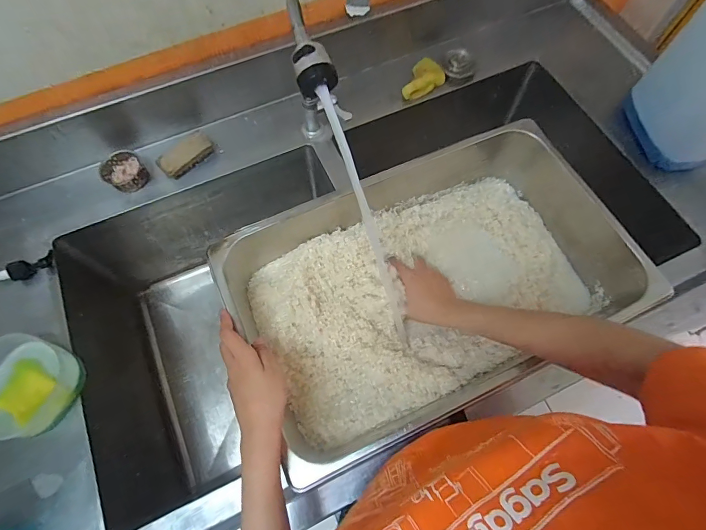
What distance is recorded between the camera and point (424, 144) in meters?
0.89

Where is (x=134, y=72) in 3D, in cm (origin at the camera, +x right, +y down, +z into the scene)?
(-37.1, -32.6, 66.7)

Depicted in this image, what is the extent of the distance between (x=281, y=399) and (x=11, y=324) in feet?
1.62

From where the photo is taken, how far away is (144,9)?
1.947ft

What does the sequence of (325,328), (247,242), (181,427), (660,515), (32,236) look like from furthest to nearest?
(181,427) > (32,236) > (247,242) > (325,328) > (660,515)

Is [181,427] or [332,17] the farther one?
[181,427]

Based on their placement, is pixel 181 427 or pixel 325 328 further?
pixel 181 427

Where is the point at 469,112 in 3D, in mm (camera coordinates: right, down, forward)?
(282, -370, 954)

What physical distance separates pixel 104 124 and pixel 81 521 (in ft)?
2.09

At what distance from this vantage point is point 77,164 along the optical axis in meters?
0.72

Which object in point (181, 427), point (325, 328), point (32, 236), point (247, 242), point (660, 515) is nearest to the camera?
point (660, 515)

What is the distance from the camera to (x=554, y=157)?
1.886 feet

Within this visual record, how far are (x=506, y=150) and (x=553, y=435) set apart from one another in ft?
1.67

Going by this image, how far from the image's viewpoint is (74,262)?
0.72 meters

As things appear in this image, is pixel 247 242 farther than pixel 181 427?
No

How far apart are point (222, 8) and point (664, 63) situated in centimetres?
81.7

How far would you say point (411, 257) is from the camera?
622mm

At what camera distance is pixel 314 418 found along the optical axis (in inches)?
20.87

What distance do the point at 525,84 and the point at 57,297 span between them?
39.75 inches

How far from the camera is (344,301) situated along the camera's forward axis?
1.884 feet

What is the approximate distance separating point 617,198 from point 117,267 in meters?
1.04

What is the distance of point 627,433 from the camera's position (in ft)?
0.79

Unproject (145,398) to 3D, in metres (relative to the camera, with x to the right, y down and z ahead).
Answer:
(-0.415, 0.267, 0.786)
